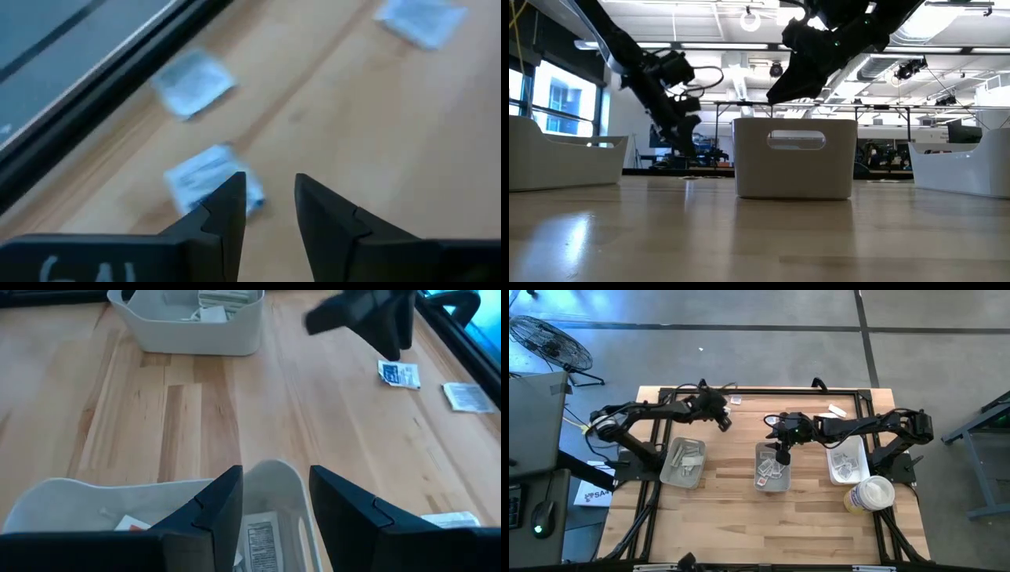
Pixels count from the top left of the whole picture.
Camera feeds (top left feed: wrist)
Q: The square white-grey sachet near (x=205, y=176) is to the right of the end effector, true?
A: No.
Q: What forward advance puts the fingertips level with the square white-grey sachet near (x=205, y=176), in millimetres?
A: 53 mm.
